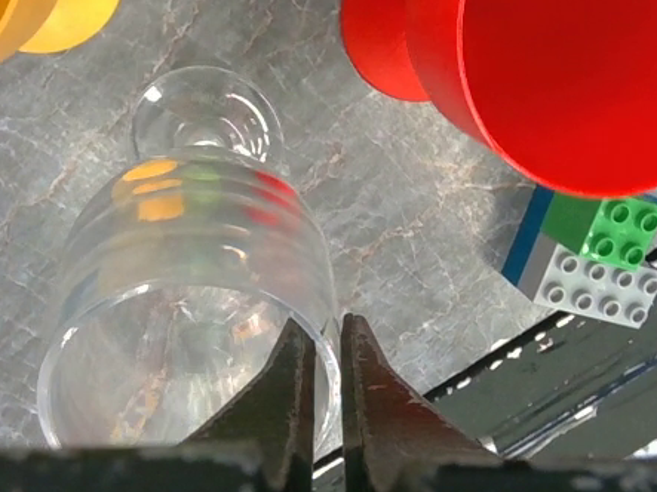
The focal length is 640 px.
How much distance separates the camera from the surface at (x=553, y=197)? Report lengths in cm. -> 30.6 cm
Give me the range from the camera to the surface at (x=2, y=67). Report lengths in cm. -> 27.0 cm
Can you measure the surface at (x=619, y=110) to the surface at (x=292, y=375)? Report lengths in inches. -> 4.6 in
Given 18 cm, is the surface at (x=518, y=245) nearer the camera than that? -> no
